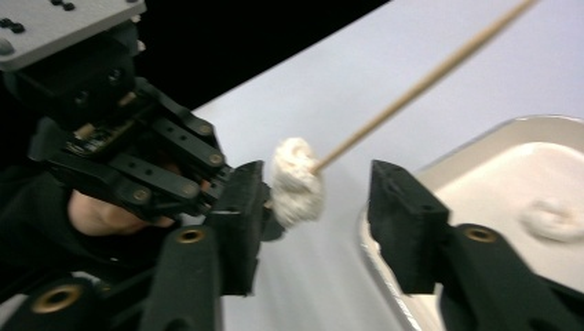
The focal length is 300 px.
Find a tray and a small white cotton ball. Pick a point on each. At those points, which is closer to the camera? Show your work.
Tray: at (518, 167), depth ≈ 19.0 cm
Small white cotton ball: at (296, 185), depth ≈ 10.6 cm
Compare the depths: 10.6 < 19.0
Answer: small white cotton ball
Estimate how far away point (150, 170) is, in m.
0.152
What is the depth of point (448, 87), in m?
0.274
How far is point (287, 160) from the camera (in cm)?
10.8
